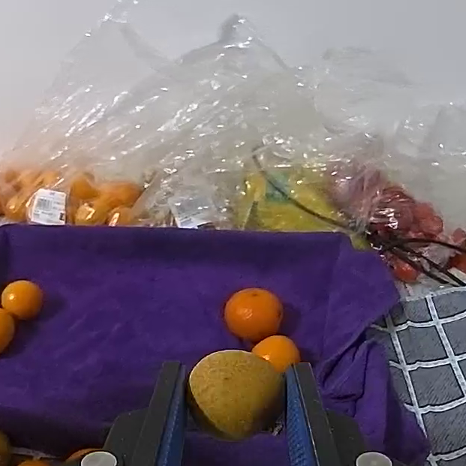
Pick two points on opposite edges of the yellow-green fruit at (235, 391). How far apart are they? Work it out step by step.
Physical size ~ 2.3 cm
Endpoints: (234, 349), (238, 439)
Apparent size = sqrt((238 - 234)**2 + (439 - 349)**2) = 90 px
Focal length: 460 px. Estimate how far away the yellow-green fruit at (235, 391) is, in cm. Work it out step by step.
Distance from the camera = focal length * physical size / apparent size = 460 * 2.3 / 90 = 11.8 cm
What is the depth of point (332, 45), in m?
0.454
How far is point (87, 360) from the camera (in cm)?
32.2
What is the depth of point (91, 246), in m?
0.408
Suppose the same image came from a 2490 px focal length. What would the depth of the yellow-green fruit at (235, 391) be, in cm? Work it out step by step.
Distance from the camera = focal length * physical size / apparent size = 2490 * 2.3 / 90 = 63.6 cm
